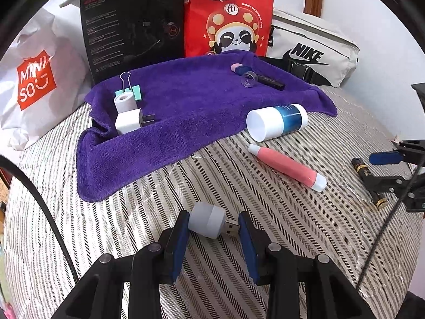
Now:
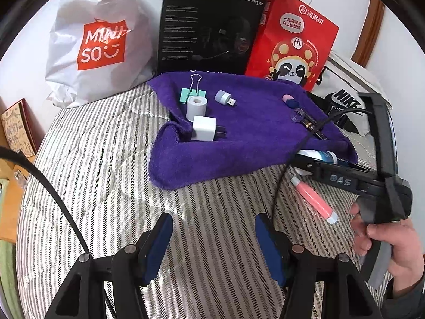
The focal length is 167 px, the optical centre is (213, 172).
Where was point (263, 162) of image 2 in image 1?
[203, 138]
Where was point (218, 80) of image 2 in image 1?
[153, 71]
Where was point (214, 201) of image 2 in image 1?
[148, 201]
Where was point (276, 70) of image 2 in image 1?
[217, 43]
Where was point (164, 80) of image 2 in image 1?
[96, 91]
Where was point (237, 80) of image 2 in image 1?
[174, 65]
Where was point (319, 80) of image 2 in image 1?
[270, 41]
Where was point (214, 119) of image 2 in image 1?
[138, 110]
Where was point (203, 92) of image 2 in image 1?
[137, 87]
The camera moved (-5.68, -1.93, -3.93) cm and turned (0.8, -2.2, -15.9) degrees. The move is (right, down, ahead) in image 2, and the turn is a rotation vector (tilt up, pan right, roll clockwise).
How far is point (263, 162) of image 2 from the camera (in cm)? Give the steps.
Same point in image 1: (203, 138)
Lens distortion: small
Without the rotation = (203, 138) rotated by (-0.8, 2.2, 15.9) degrees = (219, 140)
Parallax in x = 219 - 263 = -44 px
Pixels from centre = 219 - 213 = 6 px
Depth = (focal length × move right - pixels from centre × move ahead) / parallax = (167 × (-5.68) - 6 × (-3.93)) / (-44) = (-948.56 - (-23.58)) / (-44) = -924.98 / (-44) = 21.0 cm
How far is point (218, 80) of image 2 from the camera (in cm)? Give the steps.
Same point in image 1: (153, 71)
Lens distortion: too large to triangulate
Estimated depth ≈ 30.2 cm
